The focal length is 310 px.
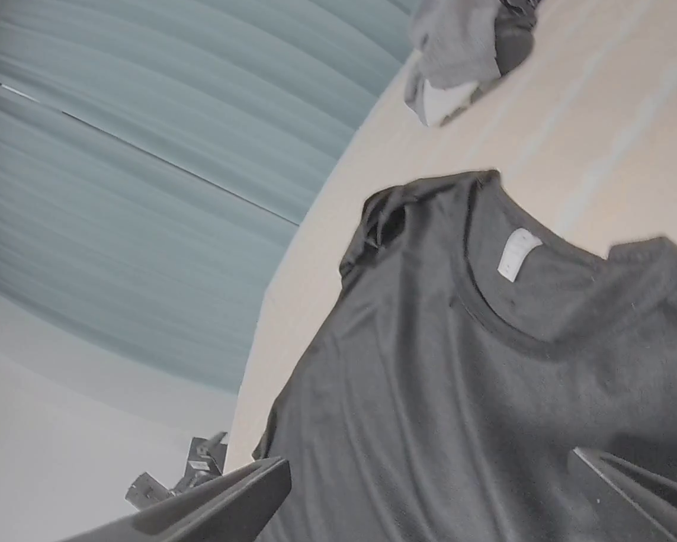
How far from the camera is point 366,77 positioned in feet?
4.451

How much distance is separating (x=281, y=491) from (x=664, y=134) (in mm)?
233

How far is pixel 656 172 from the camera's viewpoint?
0.094 m

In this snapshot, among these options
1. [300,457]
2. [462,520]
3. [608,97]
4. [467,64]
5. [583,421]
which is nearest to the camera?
[583,421]

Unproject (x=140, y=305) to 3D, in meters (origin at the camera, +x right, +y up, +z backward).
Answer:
(-1.398, -0.206, -2.041)

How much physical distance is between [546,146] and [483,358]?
0.155 m

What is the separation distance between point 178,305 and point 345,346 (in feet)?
6.655

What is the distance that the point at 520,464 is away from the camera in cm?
10.2

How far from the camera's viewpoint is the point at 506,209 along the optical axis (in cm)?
18.9

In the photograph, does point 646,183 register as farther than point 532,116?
No

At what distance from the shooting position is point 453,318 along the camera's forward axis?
0.602 ft

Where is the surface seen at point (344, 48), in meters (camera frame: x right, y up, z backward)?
(-0.024, 1.026, -1.291)

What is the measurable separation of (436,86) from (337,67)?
4.138 ft

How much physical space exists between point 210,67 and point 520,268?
1.685 m

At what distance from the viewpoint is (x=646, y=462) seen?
56 mm

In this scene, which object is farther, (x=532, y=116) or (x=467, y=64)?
(x=467, y=64)

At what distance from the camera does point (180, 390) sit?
2340 mm

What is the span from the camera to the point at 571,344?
4.21 inches

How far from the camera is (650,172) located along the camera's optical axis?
0.320 ft

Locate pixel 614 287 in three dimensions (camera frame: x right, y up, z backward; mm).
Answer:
(115, -4, -96)

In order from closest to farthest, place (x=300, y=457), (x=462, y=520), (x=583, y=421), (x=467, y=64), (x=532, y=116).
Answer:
(x=583, y=421)
(x=462, y=520)
(x=532, y=116)
(x=467, y=64)
(x=300, y=457)

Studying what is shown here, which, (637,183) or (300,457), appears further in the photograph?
(300,457)

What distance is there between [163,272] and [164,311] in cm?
32.8
